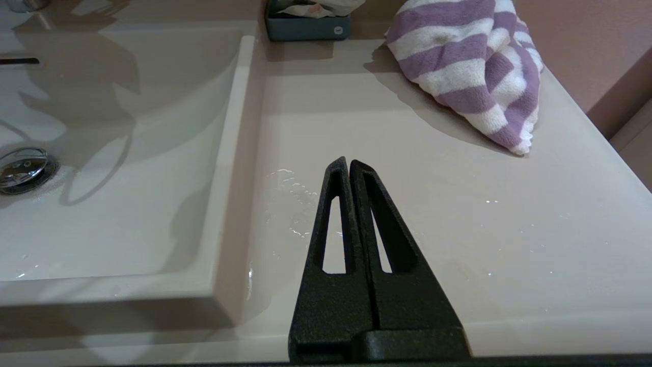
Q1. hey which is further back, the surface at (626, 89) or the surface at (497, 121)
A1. surface at (626, 89)

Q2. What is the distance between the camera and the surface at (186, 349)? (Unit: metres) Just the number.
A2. 0.228

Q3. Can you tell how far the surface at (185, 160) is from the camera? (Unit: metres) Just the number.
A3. 0.355

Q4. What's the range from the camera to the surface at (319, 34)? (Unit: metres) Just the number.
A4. 0.441

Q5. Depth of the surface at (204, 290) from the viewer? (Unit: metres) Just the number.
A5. 0.202

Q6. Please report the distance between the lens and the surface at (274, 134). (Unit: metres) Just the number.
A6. 0.355

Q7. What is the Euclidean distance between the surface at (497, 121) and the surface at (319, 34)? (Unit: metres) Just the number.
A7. 0.257

